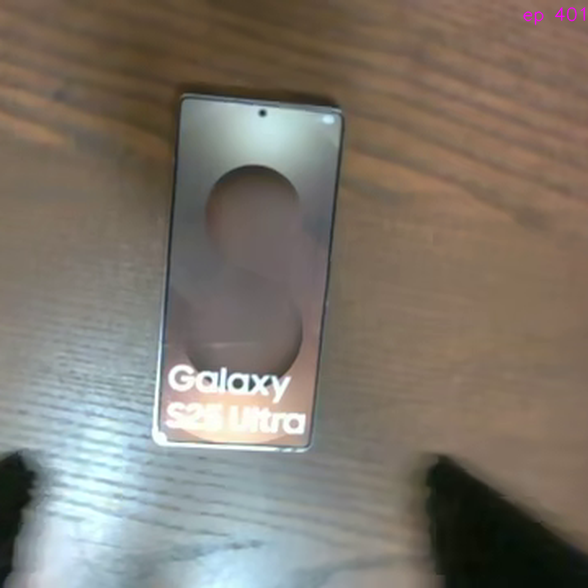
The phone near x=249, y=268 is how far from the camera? The phone near x=249, y=268 sits about 25.2 centimeters away.
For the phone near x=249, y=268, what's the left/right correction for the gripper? From here, 0.9 centimeters right.
